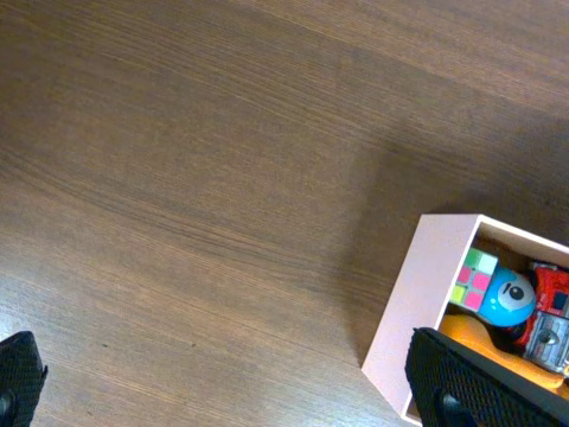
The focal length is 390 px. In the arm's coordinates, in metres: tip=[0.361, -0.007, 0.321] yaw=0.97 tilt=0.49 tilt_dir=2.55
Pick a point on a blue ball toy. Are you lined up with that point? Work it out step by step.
Blue ball toy: at (507, 306)
Spot straight below the gripper: (229, 253)
Offset right in the image: about 0.271 m
Offset up in the image: about -0.043 m
Image right, in the arm's axes = (cos(yaw), sin(yaw)) = (cos(0.97), sin(0.97)) = (0.565, 0.825)
Image up, in the arm's axes = (-sin(yaw), cos(yaw)) = (-0.825, 0.565)
Move = offset right * image right + offset up * image up = 0.271 * (0.565, 0.825) + (-0.043) * (-0.825, 0.565) = (0.189, 0.199) m
Goal = tip + move = (0.361, -0.007) + (0.189, 0.199) = (0.550, 0.192) m
Length of the move = sqrt(0.189^2 + 0.199^2) = 0.274 m
Lined up (within 0.02 m)? 0.274 >= 0.02, so no
